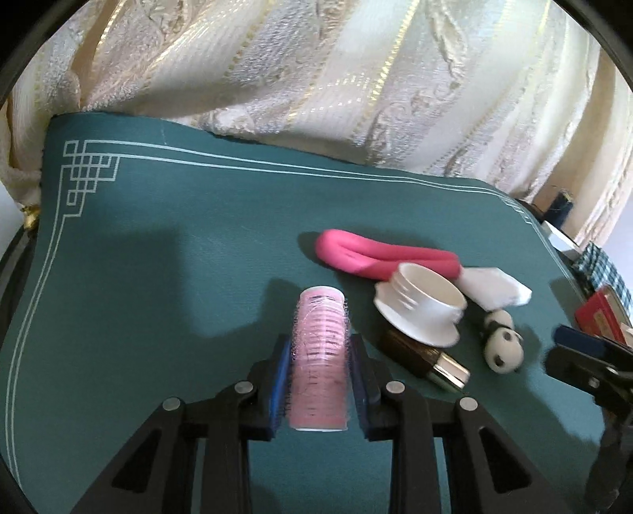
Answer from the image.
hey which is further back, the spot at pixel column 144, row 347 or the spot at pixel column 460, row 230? The spot at pixel column 460, row 230, I'd say.
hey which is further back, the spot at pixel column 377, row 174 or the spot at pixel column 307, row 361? The spot at pixel column 377, row 174, I'd say.
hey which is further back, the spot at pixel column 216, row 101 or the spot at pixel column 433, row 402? The spot at pixel column 216, row 101, I'd say.
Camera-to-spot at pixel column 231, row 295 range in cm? It's 14.9cm away.
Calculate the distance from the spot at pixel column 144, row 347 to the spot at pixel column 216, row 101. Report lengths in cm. It's about 23.5cm.
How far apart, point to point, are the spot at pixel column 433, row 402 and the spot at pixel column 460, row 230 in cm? Roughly 24.2cm.
